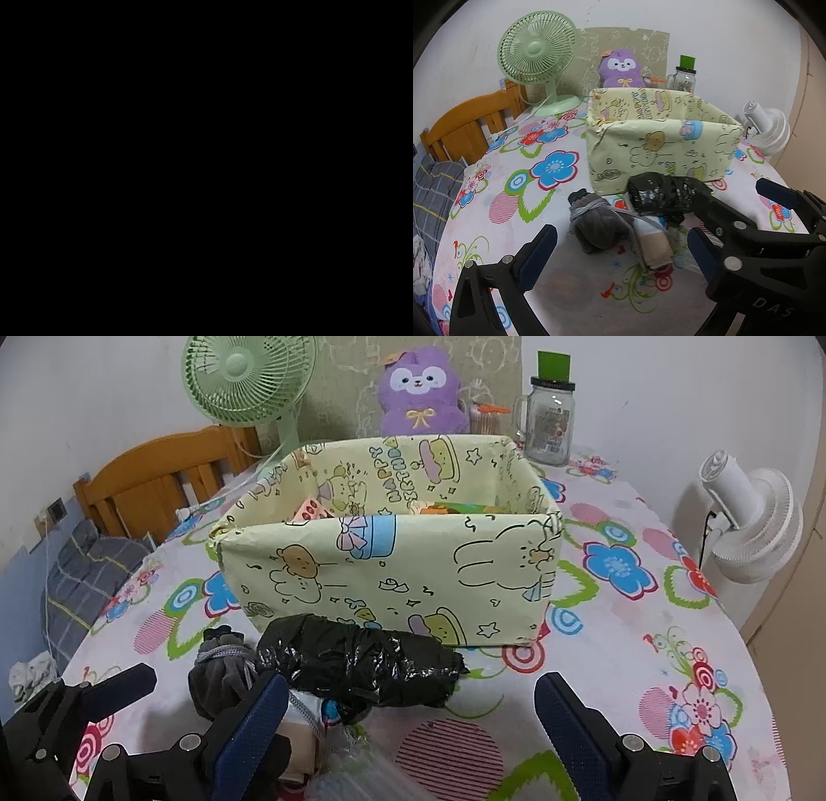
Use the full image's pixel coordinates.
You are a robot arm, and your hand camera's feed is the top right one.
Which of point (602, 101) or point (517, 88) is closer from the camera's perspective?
point (602, 101)

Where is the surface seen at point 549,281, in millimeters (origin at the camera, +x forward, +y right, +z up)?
(121, -70, -99)

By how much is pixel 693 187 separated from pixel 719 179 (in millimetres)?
95

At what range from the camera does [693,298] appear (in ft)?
0.36

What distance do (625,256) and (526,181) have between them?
0.608 feet

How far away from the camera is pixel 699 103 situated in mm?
236

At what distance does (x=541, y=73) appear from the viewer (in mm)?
299

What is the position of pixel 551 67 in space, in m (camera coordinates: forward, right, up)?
(0.294, -0.175, 0.284)

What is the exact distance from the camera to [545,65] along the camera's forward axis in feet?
0.92

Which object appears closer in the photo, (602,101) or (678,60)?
(602,101)

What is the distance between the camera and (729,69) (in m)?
0.47

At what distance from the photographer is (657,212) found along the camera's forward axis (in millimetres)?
153

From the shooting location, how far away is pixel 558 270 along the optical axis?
131 millimetres

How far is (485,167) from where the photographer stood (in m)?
0.24

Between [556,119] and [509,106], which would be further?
[509,106]

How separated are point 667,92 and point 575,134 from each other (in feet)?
0.67

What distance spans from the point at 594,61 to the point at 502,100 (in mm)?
397

